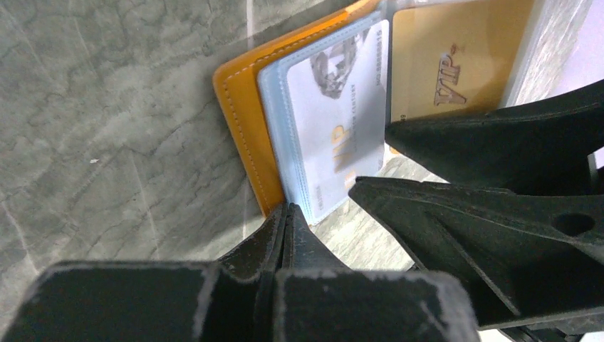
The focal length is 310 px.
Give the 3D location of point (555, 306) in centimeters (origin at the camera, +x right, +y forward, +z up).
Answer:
(8.7, 10.5, -4.6)

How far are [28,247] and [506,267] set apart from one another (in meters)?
0.16

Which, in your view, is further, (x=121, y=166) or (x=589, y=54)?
(x=589, y=54)

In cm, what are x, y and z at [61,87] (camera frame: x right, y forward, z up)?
(-6.1, 7.8, 2.2)

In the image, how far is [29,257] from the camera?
91 millimetres

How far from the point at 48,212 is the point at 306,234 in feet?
0.25

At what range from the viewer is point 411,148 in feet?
0.56

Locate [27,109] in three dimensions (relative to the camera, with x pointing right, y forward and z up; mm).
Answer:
(-68, 75, 16)

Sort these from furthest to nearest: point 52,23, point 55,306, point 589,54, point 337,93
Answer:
point 589,54 → point 337,93 → point 52,23 → point 55,306

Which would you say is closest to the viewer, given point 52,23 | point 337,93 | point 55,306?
point 55,306

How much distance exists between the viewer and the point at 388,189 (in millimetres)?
131

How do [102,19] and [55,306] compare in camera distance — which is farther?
[102,19]

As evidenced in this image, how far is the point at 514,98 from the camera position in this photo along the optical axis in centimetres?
14.9

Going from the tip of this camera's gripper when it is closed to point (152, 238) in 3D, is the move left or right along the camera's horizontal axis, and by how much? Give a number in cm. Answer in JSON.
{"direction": "left", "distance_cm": 5.0}

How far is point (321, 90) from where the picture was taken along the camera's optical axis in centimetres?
12.3

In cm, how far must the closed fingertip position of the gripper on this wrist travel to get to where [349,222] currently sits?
7.4

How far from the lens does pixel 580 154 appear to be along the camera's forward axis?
0.434 feet

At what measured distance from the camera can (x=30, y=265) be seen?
93 mm

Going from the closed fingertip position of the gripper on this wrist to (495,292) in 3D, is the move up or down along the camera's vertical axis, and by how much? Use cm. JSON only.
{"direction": "down", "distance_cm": 2.8}

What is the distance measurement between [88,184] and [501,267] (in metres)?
0.15

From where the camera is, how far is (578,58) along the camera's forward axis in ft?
1.32

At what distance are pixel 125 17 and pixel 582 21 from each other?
0.47 meters

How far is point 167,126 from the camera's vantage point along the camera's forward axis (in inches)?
3.92

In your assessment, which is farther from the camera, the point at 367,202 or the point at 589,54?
the point at 589,54

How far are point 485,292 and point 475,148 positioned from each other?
0.225ft

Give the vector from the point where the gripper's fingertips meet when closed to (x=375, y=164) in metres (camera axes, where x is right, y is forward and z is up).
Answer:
(0.049, 0.029, 0.022)

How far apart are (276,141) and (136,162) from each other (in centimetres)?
5.0
